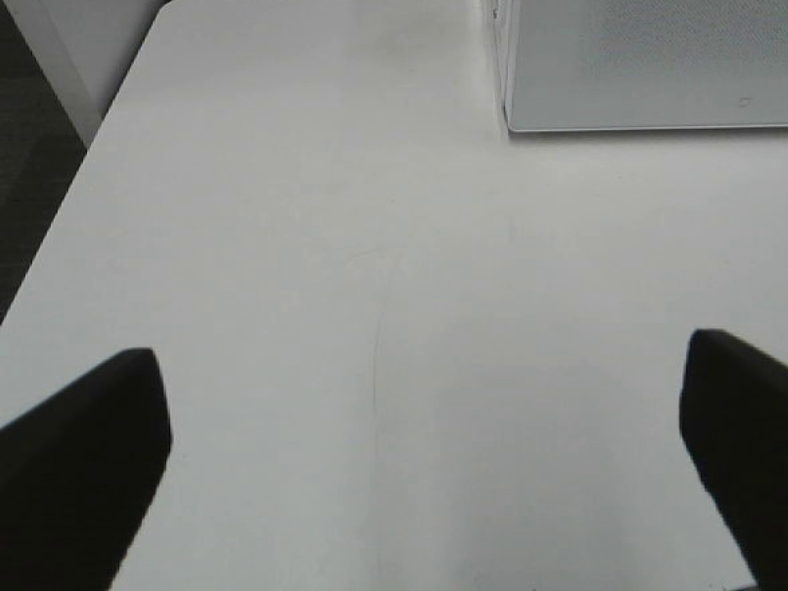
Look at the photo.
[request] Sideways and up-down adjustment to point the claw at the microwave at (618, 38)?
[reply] Shift 14.1 centimetres right and 3.9 centimetres up.
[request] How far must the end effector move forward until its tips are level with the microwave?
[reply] Roughly 38.6 centimetres ahead of the tips.
